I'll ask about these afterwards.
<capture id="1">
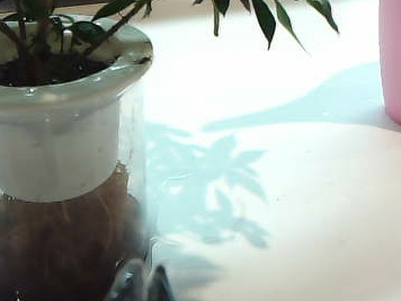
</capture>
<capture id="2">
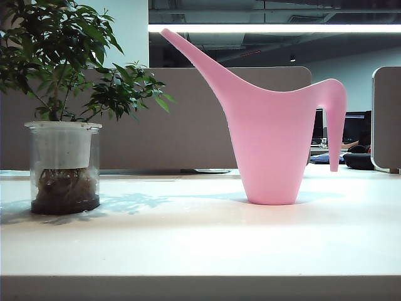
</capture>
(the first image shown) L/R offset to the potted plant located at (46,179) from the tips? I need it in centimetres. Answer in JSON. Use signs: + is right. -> {"right_cm": -6}
